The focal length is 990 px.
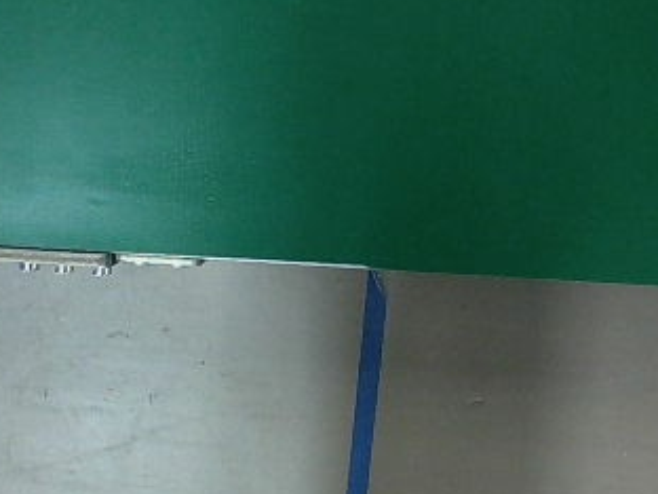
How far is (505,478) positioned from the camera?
475 millimetres

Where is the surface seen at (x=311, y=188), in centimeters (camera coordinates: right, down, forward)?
(-0.7, -2.3, 38.8)

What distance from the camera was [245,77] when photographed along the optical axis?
38.5cm

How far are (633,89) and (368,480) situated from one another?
0.219 meters

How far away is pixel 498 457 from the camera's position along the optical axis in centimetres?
47.3

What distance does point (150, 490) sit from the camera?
0.476 m

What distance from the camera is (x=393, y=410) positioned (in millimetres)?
469

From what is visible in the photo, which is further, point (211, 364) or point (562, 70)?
point (211, 364)

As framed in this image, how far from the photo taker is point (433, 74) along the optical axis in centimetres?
38.7

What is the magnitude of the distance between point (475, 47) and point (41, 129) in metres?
0.171

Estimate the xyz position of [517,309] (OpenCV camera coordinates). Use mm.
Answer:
(88, 29, 461)

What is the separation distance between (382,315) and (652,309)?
12.6 cm

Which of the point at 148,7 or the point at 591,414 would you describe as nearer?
the point at 148,7

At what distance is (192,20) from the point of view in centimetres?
38.3

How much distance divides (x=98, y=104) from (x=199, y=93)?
0.129ft

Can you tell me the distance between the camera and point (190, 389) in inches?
18.42

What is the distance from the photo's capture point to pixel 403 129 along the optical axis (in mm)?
388

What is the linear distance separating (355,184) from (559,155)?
0.081 m

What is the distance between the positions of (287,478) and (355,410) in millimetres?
48

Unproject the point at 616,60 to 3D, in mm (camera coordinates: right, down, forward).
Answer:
(112, -72, 388)

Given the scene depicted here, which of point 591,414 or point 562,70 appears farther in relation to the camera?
point 591,414
